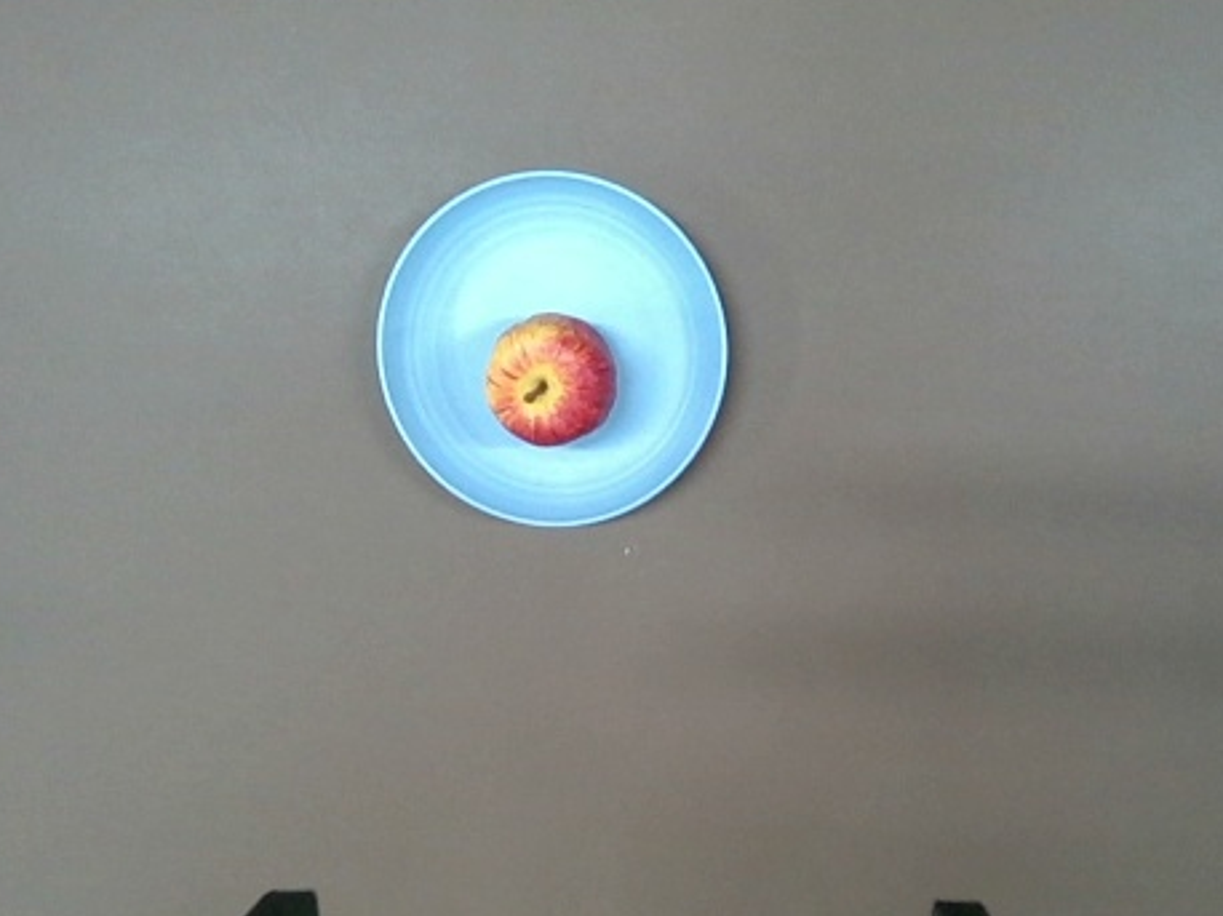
**Question:** Based on real dimensions, which is larger, the blue plate at pixel (527, 244) or the apple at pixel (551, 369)?
**Answer:** blue plate

**Question:** In the camera's frame, what displacement brings the apple at pixel (551, 369) to where the blue plate at pixel (527, 244) is? Give left/right, up/down and forward/back. Report lengths in m.
**Answer:** left: 0.019; up: 0.079; forward: 0.037

